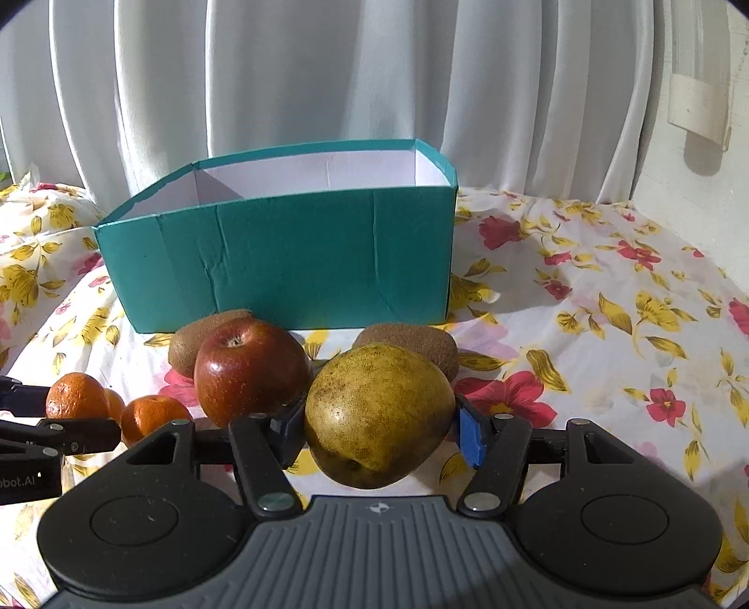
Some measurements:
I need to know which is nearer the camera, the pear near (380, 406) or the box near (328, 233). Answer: The pear, by the look of it.
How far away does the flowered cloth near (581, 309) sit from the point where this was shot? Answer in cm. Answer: I'd say 27.5 centimetres.
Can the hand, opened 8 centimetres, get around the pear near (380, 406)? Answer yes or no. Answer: yes
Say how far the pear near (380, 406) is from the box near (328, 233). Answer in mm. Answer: Roughly 141 millimetres.
